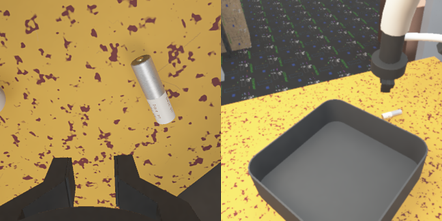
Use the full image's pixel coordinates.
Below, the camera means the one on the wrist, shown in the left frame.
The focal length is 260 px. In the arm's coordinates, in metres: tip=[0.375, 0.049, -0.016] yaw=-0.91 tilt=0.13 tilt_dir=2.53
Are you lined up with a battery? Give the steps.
Battery: at (153, 88)
Spot straight below the gripper: (107, 108)
Offset right in the picture: about 0.035 m
Offset up in the picture: about 0.025 m
Picture right, in the arm's axes = (cos(yaw), sin(yaw)) = (cos(-0.91), sin(-0.91)) = (0.614, -0.790)
Picture up, in the arm's axes = (-sin(yaw), cos(yaw)) = (0.790, 0.614)
Move = offset right * picture right + offset up * picture up = 0.035 * (0.614, -0.790) + 0.025 * (0.790, 0.614) = (0.041, -0.012) m
Target = tip + move = (0.375, 0.049) + (0.041, -0.012) = (0.416, 0.037) m
Distance to move = sqrt(0.041^2 + (-0.012)^2) = 0.043 m
Lined up (within 0.02 m)? 0.043 >= 0.02, so no
